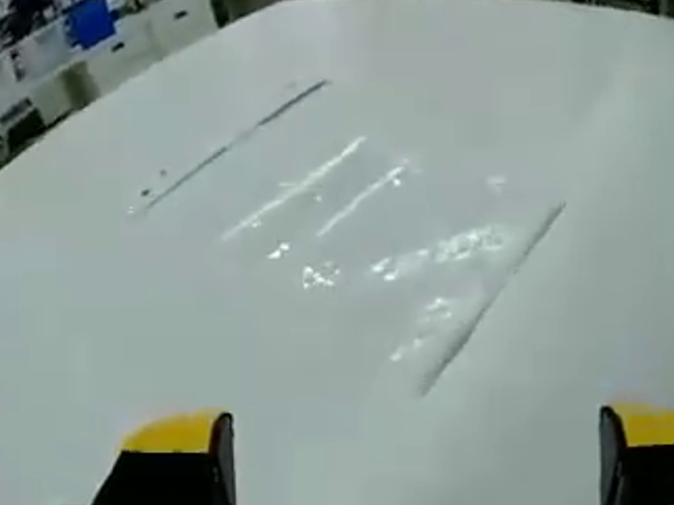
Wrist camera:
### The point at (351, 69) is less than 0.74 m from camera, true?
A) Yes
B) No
A

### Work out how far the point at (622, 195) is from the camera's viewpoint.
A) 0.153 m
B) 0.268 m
B

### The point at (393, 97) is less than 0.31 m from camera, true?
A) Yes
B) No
B

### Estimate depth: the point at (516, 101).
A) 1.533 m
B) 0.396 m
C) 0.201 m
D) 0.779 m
B

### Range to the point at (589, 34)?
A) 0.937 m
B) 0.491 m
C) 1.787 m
B

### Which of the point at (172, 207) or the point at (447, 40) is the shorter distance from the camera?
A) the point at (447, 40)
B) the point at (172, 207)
B

